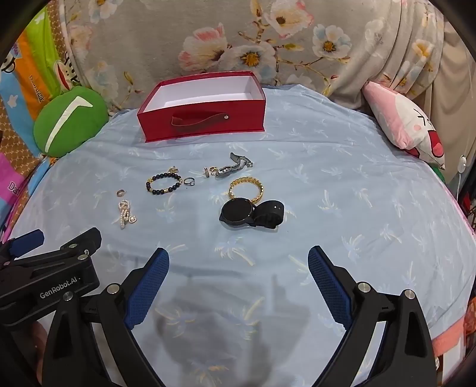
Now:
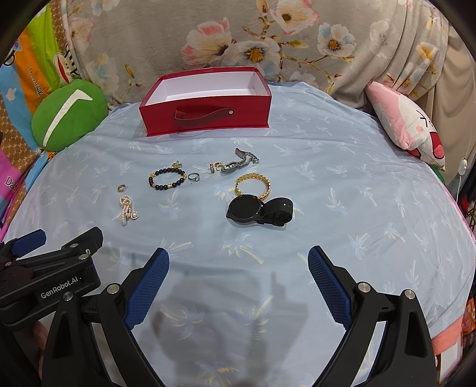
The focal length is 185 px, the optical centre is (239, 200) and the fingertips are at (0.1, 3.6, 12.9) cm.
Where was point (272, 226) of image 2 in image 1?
[264, 229]
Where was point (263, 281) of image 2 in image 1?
[256, 283]
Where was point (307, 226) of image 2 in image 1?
[300, 228]
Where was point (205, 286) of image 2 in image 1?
[199, 287]
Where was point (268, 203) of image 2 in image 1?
[259, 206]
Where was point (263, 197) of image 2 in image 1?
[256, 200]
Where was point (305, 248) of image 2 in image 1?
[297, 250]
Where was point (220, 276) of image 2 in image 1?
[213, 277]
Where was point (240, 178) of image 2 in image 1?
[234, 182]
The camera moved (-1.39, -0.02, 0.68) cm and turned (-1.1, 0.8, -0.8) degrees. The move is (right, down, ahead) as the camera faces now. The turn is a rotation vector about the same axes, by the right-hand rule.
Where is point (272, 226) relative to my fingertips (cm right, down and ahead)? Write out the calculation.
In image 1: (264, 229)
Lens distortion: too large to triangulate
Estimated depth: about 25.0 cm
Right of the camera: about 4.6 cm
Down from the camera: about 3.7 cm
From the fingertips = (right, down, depth) - fingertips = (4.6, 3.7, 25.0) - (0.1, 3.6, 12.9) = (4.5, 0.1, 12.1) cm
Between the fingers? no
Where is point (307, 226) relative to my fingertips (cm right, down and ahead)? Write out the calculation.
In image 1: (300, 228)
Lens distortion: too large to triangulate
Estimated depth: about 25.0 cm
Right of the camera: about 9.7 cm
Down from the camera: about 3.8 cm
From the fingertips = (right, down, depth) - fingertips = (9.7, 3.8, 25.0) - (0.1, 3.6, 12.9) = (9.6, 0.2, 12.1) cm
Between the fingers? no
